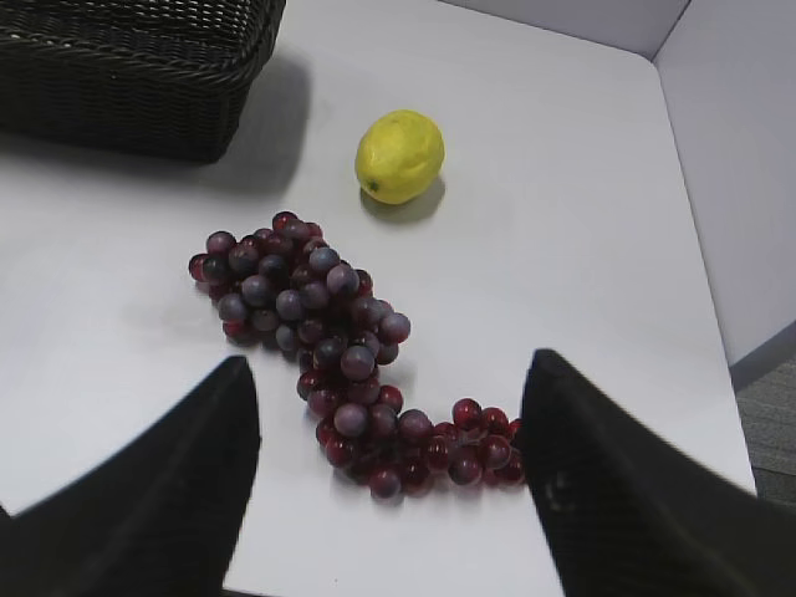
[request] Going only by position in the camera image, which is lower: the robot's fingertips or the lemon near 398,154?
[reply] The robot's fingertips.
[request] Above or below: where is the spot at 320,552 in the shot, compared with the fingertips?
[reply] Below.
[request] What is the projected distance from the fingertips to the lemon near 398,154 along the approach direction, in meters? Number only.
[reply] 0.304
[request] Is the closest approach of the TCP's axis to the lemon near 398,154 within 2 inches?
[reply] Yes.
